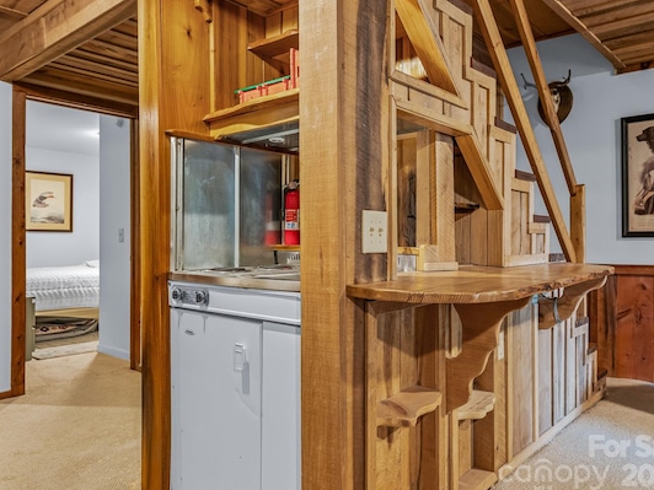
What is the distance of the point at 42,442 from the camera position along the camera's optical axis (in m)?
2.61

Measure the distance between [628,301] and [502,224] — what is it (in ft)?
7.07

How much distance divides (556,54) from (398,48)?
2.19m

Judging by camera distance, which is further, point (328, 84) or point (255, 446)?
point (255, 446)

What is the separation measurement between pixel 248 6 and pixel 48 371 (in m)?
3.18

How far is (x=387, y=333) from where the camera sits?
1.49 m

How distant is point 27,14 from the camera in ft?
9.55

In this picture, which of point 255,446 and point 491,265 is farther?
point 491,265

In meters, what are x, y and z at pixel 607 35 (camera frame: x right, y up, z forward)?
(1.66, 1.24, 3.04)

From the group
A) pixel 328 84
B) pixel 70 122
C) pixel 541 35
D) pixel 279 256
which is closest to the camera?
pixel 328 84

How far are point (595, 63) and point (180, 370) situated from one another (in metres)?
3.50

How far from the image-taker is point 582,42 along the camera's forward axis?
3.58 metres

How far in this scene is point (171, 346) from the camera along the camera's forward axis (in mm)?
2057

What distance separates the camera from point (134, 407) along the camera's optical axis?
3.12 m

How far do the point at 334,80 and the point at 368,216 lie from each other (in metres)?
0.36

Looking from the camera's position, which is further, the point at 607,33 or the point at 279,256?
the point at 607,33

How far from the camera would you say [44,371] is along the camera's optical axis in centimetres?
397

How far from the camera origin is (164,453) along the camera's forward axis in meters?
2.03

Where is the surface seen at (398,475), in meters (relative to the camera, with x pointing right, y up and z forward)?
(0.22, -0.71, 1.58)

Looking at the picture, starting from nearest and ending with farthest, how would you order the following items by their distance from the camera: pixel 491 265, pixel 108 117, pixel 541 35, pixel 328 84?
pixel 328 84 → pixel 491 265 → pixel 541 35 → pixel 108 117

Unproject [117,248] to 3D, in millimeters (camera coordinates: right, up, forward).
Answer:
(-1778, -31, 4335)

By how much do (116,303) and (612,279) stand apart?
12.6 ft

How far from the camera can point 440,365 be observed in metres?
1.62
